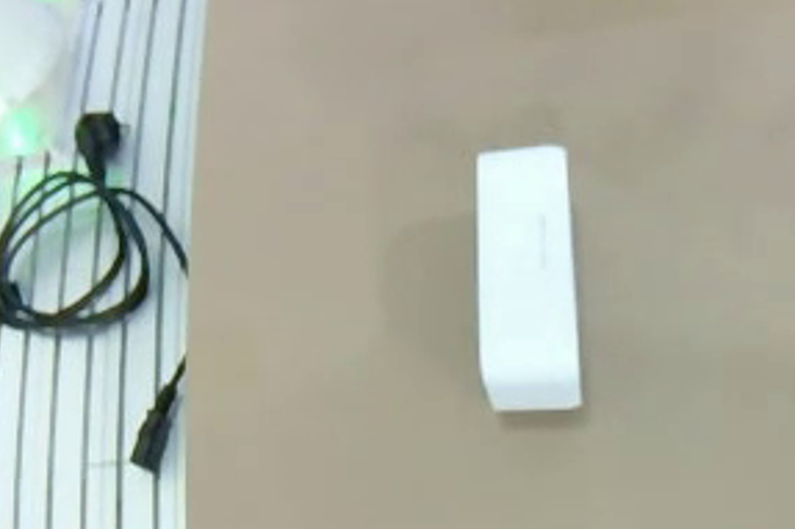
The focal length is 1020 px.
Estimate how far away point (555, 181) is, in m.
0.524
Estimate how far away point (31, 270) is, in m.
0.763
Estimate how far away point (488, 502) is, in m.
0.537
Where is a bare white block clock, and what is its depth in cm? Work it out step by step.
Position in the image: (527, 278)
Edge pixels: (518, 148), (532, 410)
Span in the image = √((532 − 518)² + (410 − 148)²) = 262 px
Actual span ≈ 14.0 cm
Distance from the camera = focal length × actual span ÷ span in the image = 1020 × 14.0 ÷ 262 = 54.5 cm
